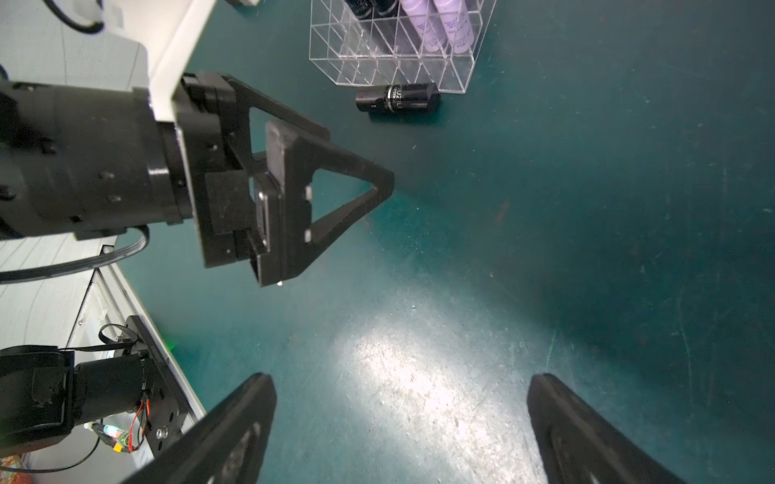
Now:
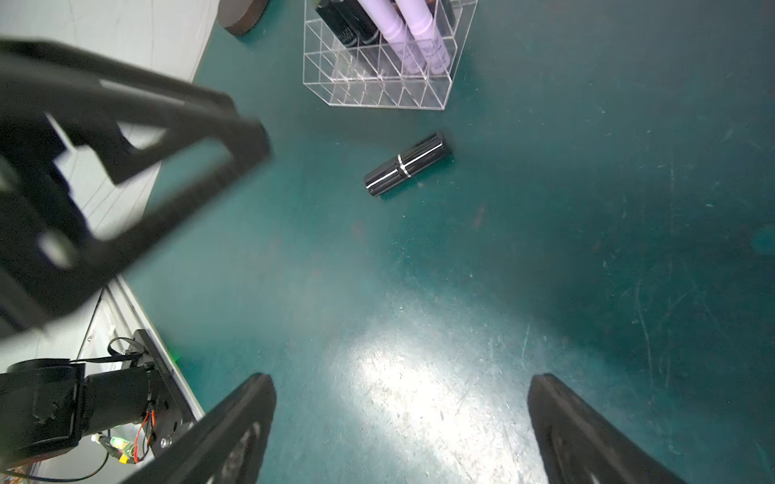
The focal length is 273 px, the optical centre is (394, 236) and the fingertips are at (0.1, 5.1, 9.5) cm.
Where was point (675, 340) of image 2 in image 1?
[720, 356]
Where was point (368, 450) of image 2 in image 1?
[375, 453]
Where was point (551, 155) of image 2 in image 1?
[586, 148]
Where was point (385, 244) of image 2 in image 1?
[396, 238]
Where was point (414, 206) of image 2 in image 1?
[430, 198]
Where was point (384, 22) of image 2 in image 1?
out of view
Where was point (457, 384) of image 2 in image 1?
[473, 390]
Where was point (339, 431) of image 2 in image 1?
[345, 431]
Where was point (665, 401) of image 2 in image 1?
[706, 420]
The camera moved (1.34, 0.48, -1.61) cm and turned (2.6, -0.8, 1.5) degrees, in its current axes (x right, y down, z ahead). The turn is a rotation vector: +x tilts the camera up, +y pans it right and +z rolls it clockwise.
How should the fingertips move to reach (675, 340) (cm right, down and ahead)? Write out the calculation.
Same point in image 1: (720, 356)
Lens distortion: small
Corrected for the turn = (720, 356) rotated by (-2.6, 0.8, -1.5) degrees = (740, 364)
Shift in x = 740 − 675 = 65 px
Pixels from centre = 740 − 394 = 346 px
Depth = (focal length × move right − pixels from centre × move ahead) ÷ shift = (273 × 1.34 − 346 × (-1.61)) ÷ 65 = (365.82 − (-557.06)) ÷ 65 = 922.88 ÷ 65 = 14.2 cm
Right of the camera ≈ 14.7 cm
Down from the camera ≈ 5.1 cm
From the fingertips = (right, down, depth) − fingertips = (14.7, 5.1, 14.2) − (0.1, 5.1, 9.5) = (14.6, 0.0, 4.7) cm
Is that point where the fingertips would close? no
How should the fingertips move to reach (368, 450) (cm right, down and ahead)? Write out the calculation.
Same point in image 1: (375, 453)
Lens distortion: small
Corrected for the turn = (375, 453) rotated by (-2.6, 0.8, -1.5) degrees = (384, 474)
Shift in y = 474 − 450 = 24 px
Pixels from centre = 474 − 236 = 238 px
Depth = (focal length × move down − pixels from centre × move ahead) ÷ shift = (273 × 0.48 − 238 × (-1.61)) ÷ 24 = (131.04 − (-383.18)) ÷ 24 = 514.22 ÷ 24 = 21.4 cm
Right of the camera ≈ -2.1 cm
Down from the camera ≈ 15.8 cm
From the fingertips = (right, down, depth) − fingertips = (-2.1, 15.8, 21.4) − (0.1, 5.1, 9.5) = (-2.2, 10.7, 11.9) cm
Is that point where the fingertips would close? no
